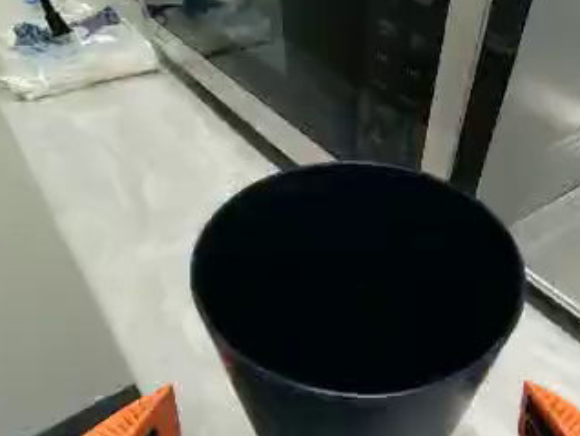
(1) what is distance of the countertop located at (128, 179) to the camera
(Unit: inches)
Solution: 18.2
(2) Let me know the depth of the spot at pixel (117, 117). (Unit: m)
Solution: 0.563
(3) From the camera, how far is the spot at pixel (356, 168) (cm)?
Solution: 15.1
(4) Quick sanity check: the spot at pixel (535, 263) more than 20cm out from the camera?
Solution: Yep
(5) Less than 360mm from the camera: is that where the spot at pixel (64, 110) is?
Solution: Nope
